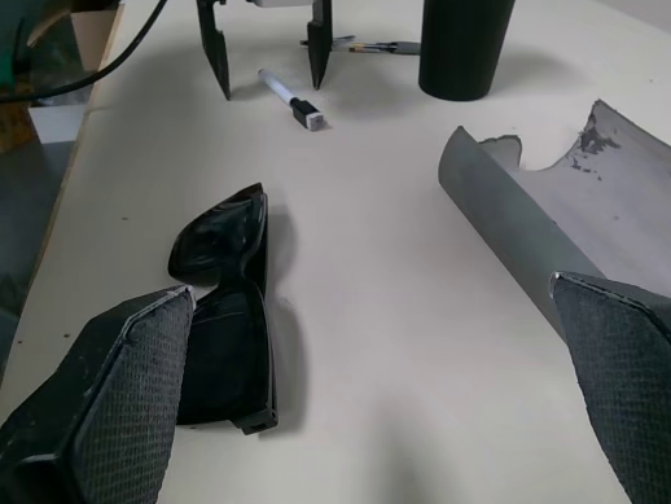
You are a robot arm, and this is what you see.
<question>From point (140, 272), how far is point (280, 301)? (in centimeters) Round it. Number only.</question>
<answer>7</answer>
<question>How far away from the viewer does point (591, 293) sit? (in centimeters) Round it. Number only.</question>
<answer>9</answer>
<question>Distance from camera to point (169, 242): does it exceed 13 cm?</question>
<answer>yes</answer>
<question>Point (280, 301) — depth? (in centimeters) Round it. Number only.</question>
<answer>24</answer>
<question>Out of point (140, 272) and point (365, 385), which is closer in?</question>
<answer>point (365, 385)</answer>
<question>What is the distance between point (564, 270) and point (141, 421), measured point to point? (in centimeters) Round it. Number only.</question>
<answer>20</answer>
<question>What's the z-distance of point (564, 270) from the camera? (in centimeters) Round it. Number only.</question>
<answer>23</answer>
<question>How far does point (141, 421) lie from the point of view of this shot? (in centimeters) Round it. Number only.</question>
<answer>7</answer>
